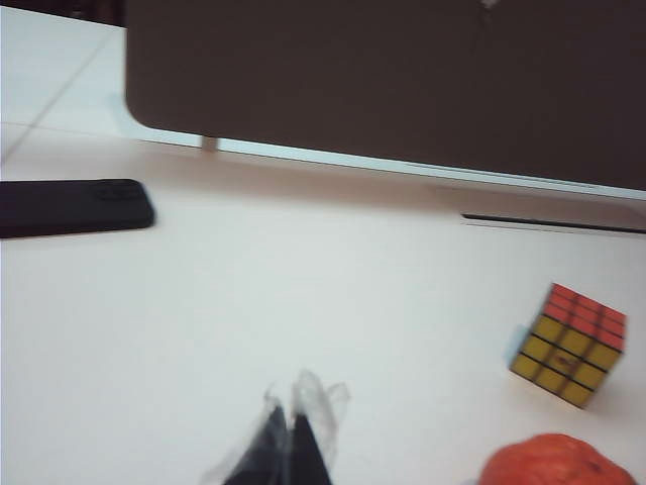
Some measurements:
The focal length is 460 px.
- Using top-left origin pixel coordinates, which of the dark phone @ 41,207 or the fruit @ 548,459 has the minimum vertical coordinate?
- the dark phone
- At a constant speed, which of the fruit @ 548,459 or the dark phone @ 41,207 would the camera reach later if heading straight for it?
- the dark phone
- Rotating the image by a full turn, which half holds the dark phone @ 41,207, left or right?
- left
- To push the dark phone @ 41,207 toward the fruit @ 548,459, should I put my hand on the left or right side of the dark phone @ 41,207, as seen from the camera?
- left
